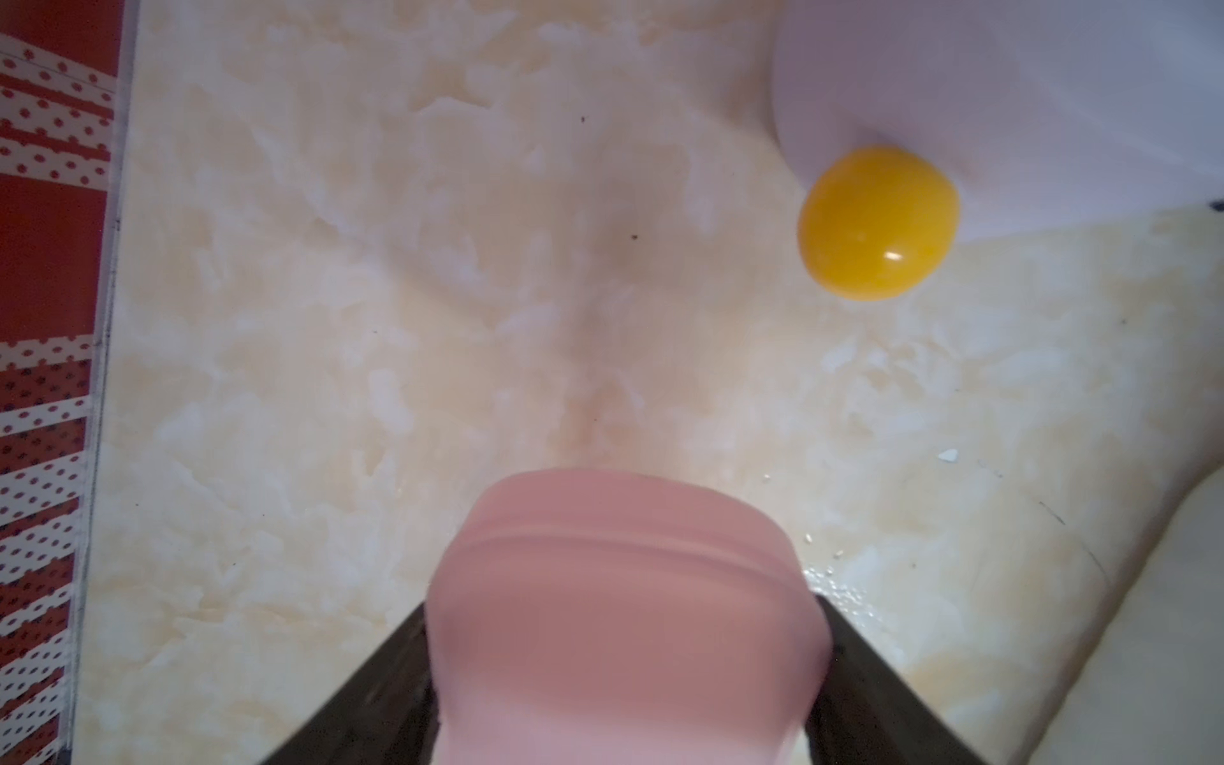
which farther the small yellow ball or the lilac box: the small yellow ball
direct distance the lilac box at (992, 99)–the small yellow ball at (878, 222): 2.5 centimeters
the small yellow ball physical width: 3.0 centimeters
